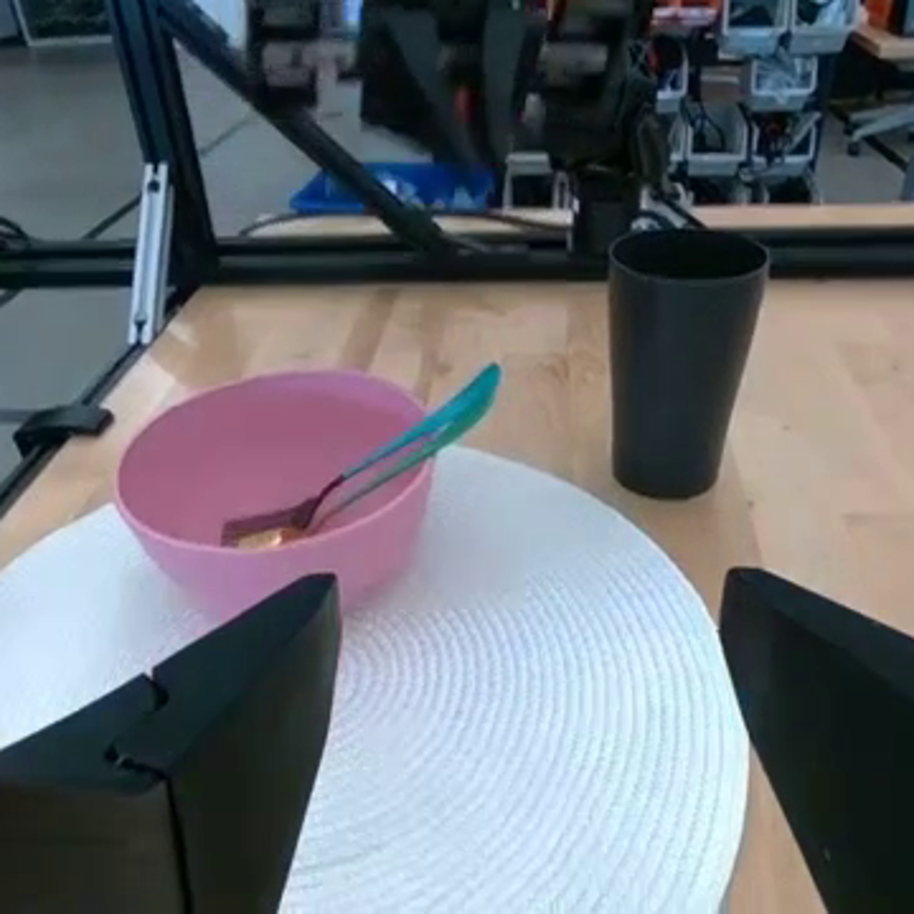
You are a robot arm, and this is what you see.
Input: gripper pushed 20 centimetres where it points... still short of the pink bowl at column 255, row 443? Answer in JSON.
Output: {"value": true}
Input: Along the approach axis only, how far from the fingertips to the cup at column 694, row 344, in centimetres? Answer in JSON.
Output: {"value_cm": 29.3}
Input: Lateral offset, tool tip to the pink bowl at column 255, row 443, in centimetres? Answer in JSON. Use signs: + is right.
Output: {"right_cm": -11.1}
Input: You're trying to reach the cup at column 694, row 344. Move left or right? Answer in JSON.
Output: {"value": "right"}
